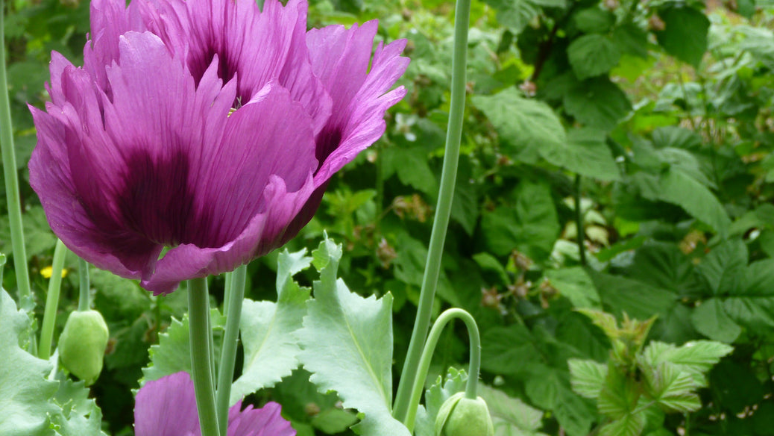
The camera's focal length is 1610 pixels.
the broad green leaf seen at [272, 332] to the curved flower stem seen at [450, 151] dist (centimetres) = 12.2
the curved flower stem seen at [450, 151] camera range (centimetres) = 54.2
